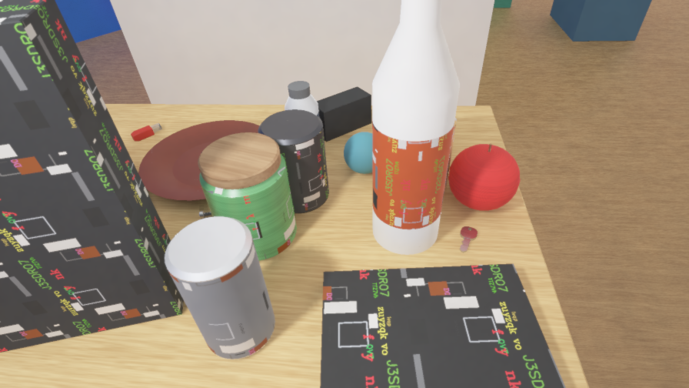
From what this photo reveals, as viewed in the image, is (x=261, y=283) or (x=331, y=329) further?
(x=331, y=329)

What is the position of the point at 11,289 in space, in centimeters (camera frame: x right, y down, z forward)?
(-27.7, 8.0, 33.7)

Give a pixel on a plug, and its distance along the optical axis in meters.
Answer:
(145,132), 0.653 meters

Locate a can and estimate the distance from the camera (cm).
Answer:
[301,155], 44.8 cm

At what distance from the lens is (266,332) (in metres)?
0.367

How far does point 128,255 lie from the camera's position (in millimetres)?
341

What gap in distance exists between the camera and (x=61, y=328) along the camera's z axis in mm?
379

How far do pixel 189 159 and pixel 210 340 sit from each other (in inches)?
12.99

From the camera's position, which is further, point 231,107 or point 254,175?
point 231,107

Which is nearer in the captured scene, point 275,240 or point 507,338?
point 507,338

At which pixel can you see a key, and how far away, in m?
(467, 237), 0.460 m

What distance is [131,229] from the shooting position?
12.73 inches

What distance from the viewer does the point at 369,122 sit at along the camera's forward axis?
2.158 feet

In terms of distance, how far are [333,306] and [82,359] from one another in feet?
0.776

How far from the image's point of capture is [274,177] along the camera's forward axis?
1.310ft

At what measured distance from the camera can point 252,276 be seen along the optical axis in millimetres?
320

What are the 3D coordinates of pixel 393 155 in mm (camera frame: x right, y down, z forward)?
(44, -35, 369)

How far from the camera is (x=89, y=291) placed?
1.171ft

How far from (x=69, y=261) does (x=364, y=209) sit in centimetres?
30.9

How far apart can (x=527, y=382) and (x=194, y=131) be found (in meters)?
0.561
